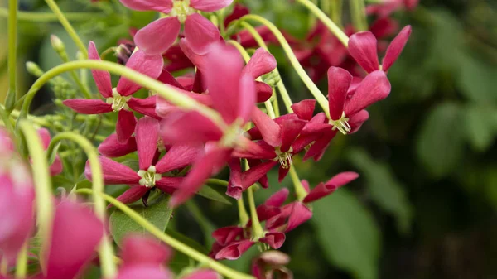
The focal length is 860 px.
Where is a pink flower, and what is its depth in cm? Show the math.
Position in the image: (147, 164)
Edge pixels: (89, 179), (197, 146)
Size in pixels = √((197 - 89)² + (179 - 146)²) = 113 px
Actual size ≈ 3.6 cm
Distance from the camera = focal length × actual size / size in pixels = 860 × 3.6 / 113 = 27.4 cm
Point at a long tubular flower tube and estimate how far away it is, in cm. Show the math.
Position in the image: (130, 76)
Edge pixels: (41, 76), (218, 113)
Size in pixels = √((218 - 41)² + (113 - 76)²) = 181 px
Actual size ≈ 4.5 cm
Distance from the camera = focal length × actual size / size in pixels = 860 × 4.5 / 181 = 21.4 cm
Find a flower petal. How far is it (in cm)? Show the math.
Position in the image: (99, 74)
Edge pixels: (89, 41), (108, 97)
Size in pixels = √((108 - 89)² + (97 - 41)²) = 59 px
Actual size ≈ 1.9 cm
Distance from the camera = focal length × actual size / size in pixels = 860 × 1.9 / 59 = 27.7 cm
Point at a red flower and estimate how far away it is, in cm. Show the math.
Position in the image: (120, 93)
Edge pixels: (83, 113), (160, 55)
Size in pixels = √((160 - 83)² + (113 - 55)²) = 96 px
Actual size ≈ 3.1 cm
Distance from the camera = focal length × actual size / size in pixels = 860 × 3.1 / 96 = 27.8 cm
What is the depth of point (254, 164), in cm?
28.0
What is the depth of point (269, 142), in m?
0.260
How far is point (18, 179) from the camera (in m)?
0.207
